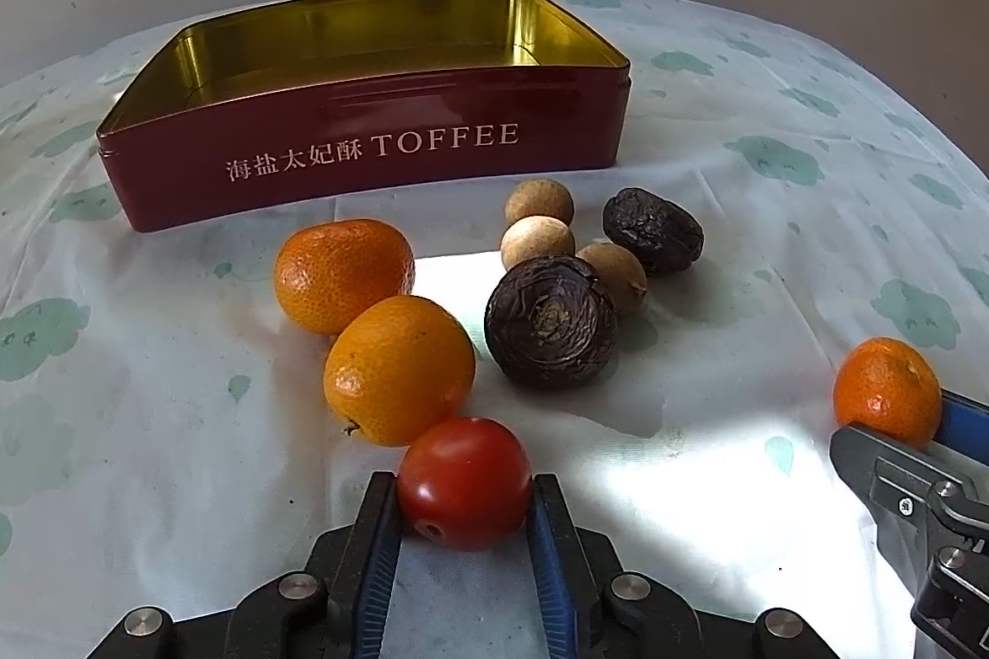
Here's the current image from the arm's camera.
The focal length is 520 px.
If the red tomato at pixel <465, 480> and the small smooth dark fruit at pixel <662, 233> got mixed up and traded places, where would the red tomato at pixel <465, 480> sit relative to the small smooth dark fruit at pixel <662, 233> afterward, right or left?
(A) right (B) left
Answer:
(A)
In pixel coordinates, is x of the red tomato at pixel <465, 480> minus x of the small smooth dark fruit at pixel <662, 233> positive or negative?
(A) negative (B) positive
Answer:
(A)
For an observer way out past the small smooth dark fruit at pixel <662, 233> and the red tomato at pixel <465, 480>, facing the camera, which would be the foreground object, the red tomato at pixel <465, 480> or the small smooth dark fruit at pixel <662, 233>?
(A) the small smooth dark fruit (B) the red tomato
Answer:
(A)
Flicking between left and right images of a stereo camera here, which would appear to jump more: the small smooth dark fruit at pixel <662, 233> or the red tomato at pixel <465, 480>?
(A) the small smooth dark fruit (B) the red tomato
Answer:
(B)
